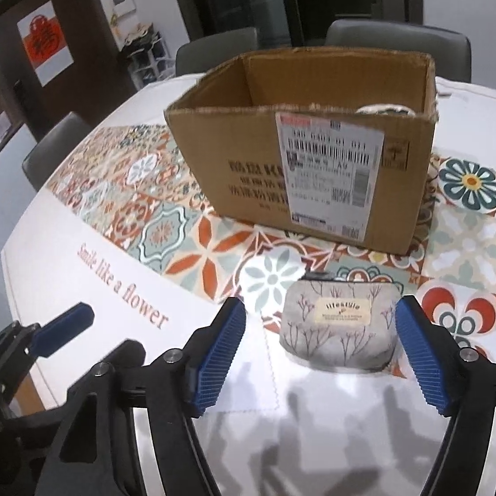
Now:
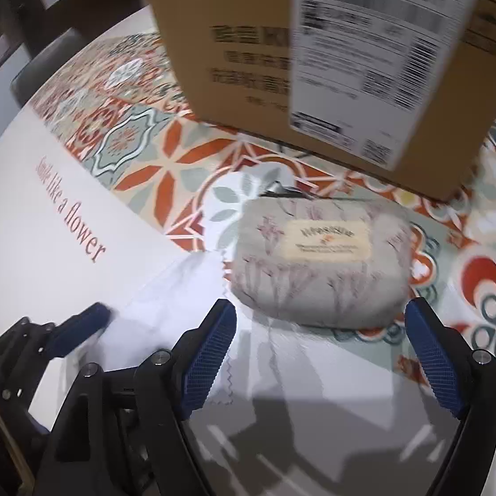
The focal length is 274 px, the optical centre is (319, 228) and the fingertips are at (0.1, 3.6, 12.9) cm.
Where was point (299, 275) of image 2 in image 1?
[323, 334]
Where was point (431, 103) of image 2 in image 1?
[375, 201]
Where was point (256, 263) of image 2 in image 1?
[296, 326]
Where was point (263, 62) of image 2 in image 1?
[267, 184]
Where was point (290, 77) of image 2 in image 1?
[286, 193]
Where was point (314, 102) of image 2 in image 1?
[305, 207]
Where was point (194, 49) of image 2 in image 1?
[215, 174]
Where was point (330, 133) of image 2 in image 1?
[319, 224]
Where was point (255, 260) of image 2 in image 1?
[295, 324]
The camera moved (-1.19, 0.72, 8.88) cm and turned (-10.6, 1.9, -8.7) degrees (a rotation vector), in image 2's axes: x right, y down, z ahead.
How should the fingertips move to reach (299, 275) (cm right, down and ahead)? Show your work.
Match in image 1: (323, 334)
Lens distortion: too large to triangulate
Depth ~ 12.7 cm
Right of the camera = (x - centre x) * depth / focal length = (299 - 319) * 12.7 / 274 = -0.9 cm
Down from the camera = (y - centre y) * depth / focal length = (275 - 228) * 12.7 / 274 = 2.2 cm
Offset = (right, down, depth) - fingertips = (-0.9, 2.2, 12.7) - (0.1, 3.6, 12.9) = (-1.0, -1.4, -0.2) cm
Would closing now pinch that exact spot? maybe
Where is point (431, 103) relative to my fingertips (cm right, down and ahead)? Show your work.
Match in image 1: (375, 201)
Lens distortion: too large to triangulate
Depth ~ 11.2 cm
Right of the camera ~ 5.3 cm
Down from the camera ~ -5.9 cm
Offset = (right, down, depth) - fingertips = (5.3, -5.9, 11.2) - (0.1, 3.6, 12.9) = (5.2, -9.5, -1.7) cm
Would closing now pinch that exact spot? no
